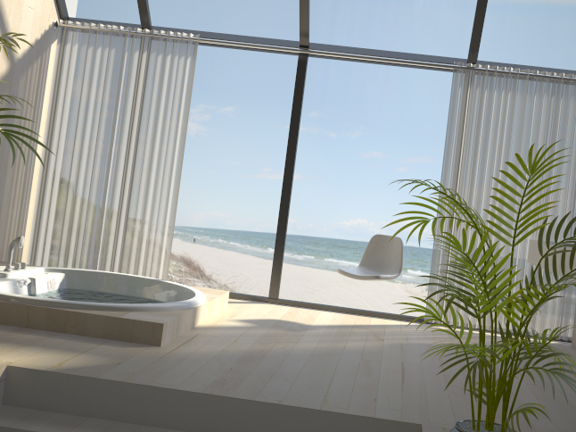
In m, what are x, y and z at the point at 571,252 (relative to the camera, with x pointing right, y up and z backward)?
(0.97, -0.12, -2.65)

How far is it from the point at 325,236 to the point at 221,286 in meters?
2.38

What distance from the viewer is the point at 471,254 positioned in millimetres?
6170

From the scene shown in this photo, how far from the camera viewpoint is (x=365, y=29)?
16.6 metres

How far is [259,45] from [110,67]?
1263 millimetres

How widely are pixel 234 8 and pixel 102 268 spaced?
10906mm

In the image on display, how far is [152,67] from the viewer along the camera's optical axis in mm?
6532

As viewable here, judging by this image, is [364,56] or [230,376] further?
[364,56]

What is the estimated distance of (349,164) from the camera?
54.6 feet

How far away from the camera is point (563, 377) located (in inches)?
97.2

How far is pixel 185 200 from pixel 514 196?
11011mm

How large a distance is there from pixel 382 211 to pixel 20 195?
10.9 metres

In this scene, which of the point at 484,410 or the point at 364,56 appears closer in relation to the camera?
the point at 484,410

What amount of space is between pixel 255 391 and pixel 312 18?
547 inches

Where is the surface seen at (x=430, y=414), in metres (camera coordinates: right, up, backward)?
(0.64, -0.88, -3.55)

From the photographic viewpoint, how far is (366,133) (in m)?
16.6

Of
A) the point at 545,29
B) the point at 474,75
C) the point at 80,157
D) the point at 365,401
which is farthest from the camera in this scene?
the point at 545,29

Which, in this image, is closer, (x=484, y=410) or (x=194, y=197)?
(x=484, y=410)

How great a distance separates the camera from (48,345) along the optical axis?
13.4ft

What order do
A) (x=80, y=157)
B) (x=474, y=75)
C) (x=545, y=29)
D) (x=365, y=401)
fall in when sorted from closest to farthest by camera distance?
(x=365, y=401) → (x=474, y=75) → (x=80, y=157) → (x=545, y=29)

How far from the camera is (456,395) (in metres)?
3.96

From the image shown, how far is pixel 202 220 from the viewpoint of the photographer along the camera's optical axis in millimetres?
16501

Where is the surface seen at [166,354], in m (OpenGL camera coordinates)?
(-0.62, -0.71, -4.18)
